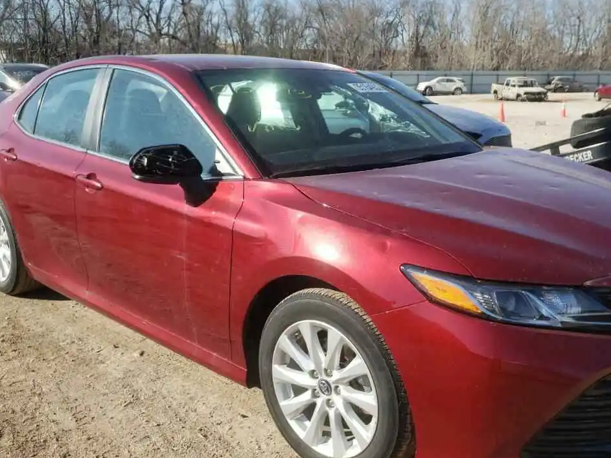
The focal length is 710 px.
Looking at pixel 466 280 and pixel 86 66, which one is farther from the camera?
pixel 86 66

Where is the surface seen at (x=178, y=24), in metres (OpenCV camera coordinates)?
(-12.61, -20.30, 72.13)

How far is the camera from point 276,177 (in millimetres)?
2957

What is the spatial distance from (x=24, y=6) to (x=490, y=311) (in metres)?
59.5

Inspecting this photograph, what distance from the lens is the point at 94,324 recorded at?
440 cm

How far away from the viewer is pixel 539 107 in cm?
3788

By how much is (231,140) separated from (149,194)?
509 millimetres

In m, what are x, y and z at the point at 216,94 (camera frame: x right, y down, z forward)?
(-0.41, -0.63, 3.35)

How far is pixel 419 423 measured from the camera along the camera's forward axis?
7.69 ft

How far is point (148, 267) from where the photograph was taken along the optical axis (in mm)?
3373

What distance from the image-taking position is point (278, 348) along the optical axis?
2.79m

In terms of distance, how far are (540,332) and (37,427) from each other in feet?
7.44

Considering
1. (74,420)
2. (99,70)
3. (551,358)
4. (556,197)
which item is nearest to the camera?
(551,358)

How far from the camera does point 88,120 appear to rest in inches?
153

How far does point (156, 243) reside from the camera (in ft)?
10.8

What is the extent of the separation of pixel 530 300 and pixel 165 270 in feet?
5.68

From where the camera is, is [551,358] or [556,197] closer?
[551,358]

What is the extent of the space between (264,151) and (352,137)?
0.55m

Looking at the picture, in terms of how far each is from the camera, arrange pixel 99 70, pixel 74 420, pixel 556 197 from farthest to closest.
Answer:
pixel 99 70, pixel 74 420, pixel 556 197

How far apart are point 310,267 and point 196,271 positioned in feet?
2.35

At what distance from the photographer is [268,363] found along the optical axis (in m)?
2.84

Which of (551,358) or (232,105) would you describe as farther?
(232,105)

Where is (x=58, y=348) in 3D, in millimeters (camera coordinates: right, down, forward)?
(-1400, 679, 4057)
